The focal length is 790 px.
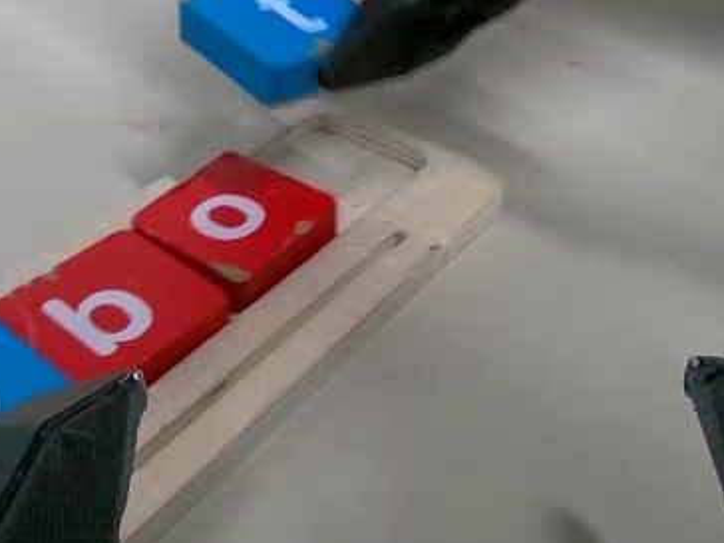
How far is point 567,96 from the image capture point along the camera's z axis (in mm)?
216

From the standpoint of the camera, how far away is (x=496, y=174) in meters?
0.190

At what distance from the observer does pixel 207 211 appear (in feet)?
0.518

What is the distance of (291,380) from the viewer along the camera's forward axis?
136 mm

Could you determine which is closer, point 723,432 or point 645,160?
point 723,432

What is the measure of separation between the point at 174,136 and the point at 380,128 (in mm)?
50

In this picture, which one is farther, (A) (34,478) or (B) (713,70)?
(B) (713,70)

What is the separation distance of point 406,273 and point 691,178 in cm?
8.0

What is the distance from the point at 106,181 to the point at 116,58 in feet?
0.184

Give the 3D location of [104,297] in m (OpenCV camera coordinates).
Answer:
(-0.046, 0.005, 0.140)

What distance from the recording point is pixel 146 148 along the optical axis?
0.624 ft

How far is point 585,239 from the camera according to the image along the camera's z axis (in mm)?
173

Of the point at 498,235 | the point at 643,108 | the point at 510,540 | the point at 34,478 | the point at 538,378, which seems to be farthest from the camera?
the point at 643,108

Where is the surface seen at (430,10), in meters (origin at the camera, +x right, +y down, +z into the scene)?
(0.013, -0.049, 0.152)

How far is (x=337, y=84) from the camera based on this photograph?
0.502ft

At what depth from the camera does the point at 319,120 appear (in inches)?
7.72

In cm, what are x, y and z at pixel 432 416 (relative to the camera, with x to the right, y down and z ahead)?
(1.2, 2.5, 13.5)

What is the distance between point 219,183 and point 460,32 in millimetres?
57

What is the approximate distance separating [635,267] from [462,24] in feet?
0.201

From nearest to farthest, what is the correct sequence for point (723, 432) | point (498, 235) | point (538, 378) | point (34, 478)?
point (34, 478), point (723, 432), point (538, 378), point (498, 235)

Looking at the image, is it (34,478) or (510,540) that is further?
(510,540)

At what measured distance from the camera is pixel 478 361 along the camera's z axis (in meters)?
0.145

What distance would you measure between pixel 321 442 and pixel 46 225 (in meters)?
0.081
